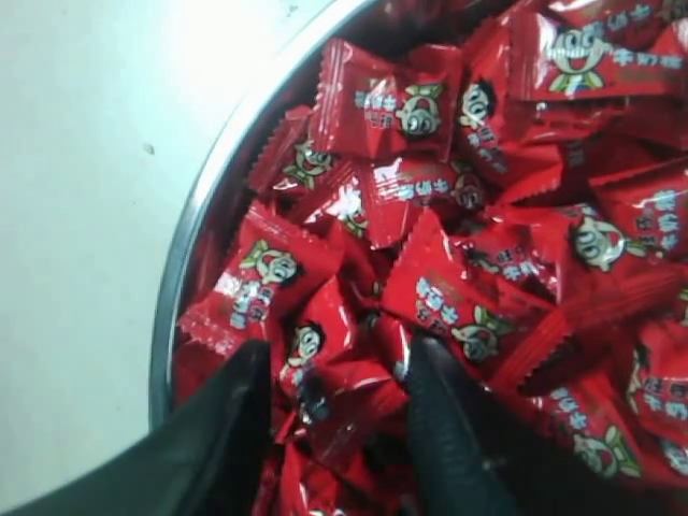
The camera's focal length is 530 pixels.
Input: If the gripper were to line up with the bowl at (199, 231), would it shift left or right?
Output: left
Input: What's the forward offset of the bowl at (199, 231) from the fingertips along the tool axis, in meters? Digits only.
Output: 0.044
